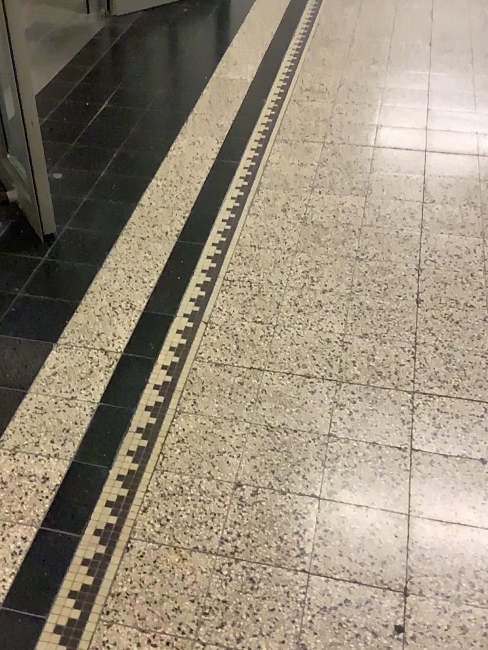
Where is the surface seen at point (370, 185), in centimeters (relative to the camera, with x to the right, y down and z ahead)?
(47, -52, 300)

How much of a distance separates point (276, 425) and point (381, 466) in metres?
0.28

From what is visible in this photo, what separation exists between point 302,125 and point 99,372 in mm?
1677

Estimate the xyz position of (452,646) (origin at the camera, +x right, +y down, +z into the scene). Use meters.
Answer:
(0.41, 0.63, 1.60)

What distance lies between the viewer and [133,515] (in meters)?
1.83

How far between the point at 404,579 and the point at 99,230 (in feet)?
5.19

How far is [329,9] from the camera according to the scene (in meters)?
4.58

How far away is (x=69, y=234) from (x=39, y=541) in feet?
4.11

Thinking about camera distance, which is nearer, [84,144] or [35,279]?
[35,279]

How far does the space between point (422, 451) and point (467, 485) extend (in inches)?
5.3

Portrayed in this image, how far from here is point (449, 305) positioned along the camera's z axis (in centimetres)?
245

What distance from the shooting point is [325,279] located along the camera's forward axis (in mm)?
2535

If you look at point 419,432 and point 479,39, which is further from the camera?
point 479,39

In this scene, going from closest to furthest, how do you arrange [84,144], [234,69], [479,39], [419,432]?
[419,432] < [84,144] < [234,69] < [479,39]

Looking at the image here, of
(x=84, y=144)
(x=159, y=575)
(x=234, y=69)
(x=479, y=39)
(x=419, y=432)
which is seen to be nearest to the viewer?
(x=159, y=575)

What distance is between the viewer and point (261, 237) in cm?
271

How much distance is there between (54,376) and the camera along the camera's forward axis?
2.17m

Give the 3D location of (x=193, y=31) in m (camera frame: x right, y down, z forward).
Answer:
(-0.27, -1.60, 4.31)

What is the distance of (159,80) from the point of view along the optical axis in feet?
12.3

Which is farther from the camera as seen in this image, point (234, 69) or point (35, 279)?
point (234, 69)

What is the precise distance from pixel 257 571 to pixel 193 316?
88cm

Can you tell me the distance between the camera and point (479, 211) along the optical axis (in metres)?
2.86

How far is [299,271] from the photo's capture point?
2.57 metres
